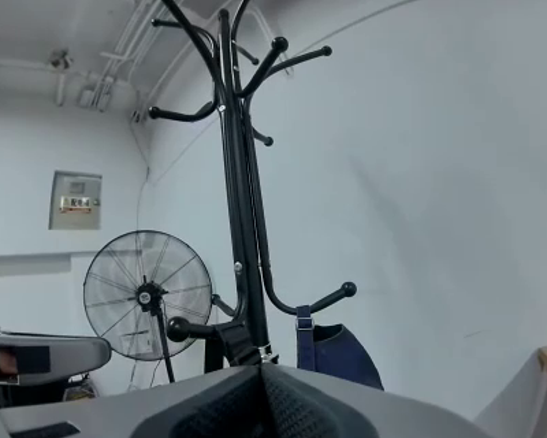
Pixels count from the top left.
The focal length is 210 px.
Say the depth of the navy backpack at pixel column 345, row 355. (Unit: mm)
approx. 210 mm
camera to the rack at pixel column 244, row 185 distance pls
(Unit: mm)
approx. 290 mm
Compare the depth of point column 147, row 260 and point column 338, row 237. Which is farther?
point column 147, row 260
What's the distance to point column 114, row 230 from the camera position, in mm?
approx. 1773 mm
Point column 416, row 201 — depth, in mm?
approx. 623 mm
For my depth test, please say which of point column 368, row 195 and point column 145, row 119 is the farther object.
point column 145, row 119
